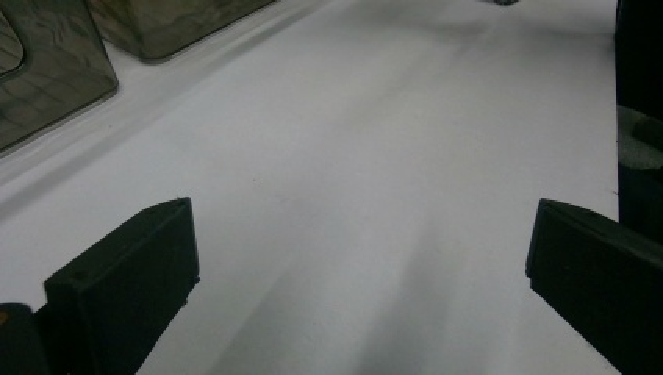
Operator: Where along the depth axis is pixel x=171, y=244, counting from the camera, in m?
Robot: around 0.072 m
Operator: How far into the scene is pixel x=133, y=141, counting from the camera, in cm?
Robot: around 16.6 cm
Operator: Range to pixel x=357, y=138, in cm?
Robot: around 18.8 cm
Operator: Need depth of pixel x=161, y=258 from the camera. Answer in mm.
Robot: around 70 mm
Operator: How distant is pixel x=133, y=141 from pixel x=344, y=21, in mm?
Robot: around 187 mm
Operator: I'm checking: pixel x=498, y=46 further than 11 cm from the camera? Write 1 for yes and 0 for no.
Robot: 1
